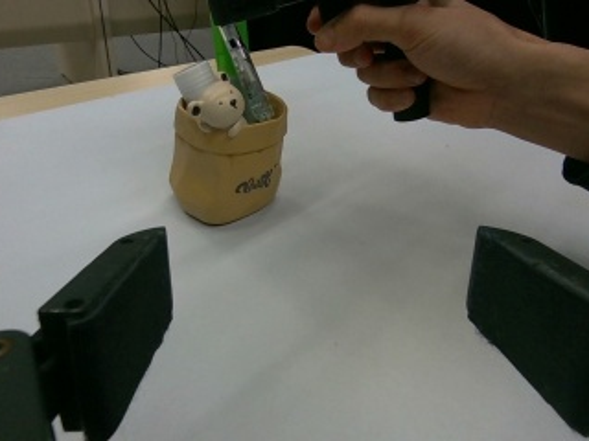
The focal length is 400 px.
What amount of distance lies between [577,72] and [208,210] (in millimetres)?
234

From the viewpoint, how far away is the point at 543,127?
238 millimetres

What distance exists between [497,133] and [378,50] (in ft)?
1.071

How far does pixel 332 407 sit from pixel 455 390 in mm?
71

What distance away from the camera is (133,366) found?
0.076m

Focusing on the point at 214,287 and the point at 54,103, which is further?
the point at 54,103

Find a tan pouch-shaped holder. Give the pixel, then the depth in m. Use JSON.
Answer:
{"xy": [227, 173], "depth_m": 0.265}

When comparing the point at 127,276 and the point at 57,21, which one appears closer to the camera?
the point at 127,276

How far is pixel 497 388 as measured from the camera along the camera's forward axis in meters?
0.224

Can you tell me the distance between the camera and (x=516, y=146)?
1.571 ft

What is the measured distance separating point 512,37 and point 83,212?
0.962 feet

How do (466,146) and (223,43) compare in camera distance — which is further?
(466,146)

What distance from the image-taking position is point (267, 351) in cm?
22.1

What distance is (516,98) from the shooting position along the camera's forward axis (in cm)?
22.9

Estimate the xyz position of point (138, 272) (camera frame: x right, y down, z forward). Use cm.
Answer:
(-3.1, 1.0, 7.8)

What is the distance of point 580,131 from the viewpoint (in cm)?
23.3

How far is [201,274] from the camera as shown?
0.256m

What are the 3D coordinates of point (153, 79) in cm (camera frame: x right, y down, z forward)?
(-18.8, -18.8, 52.9)
